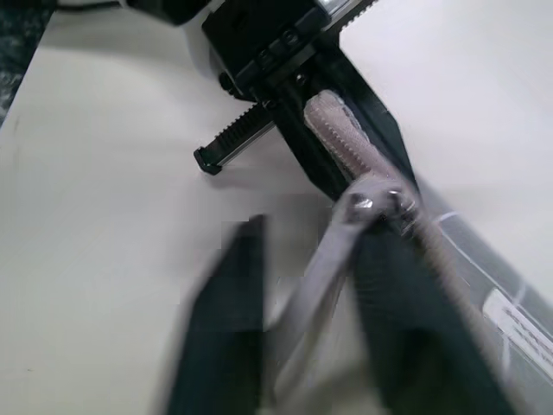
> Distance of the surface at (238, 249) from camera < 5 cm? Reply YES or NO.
NO
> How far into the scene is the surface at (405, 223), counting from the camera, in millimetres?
81
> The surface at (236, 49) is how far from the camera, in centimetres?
11
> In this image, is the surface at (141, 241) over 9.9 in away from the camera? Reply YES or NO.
NO
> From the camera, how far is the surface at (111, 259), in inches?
5
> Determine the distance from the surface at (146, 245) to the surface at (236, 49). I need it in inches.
3
